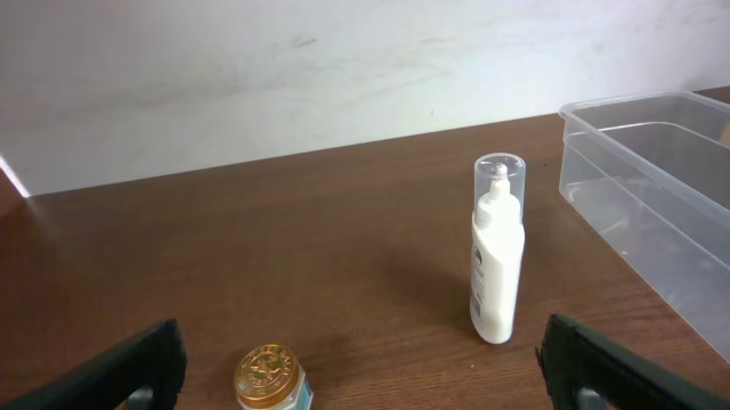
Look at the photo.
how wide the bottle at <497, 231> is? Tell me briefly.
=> Looks like 3.0cm.
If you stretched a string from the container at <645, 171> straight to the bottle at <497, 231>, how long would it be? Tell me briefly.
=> Best guess: 14.2cm.
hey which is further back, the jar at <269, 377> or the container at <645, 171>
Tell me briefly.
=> The container is further away.
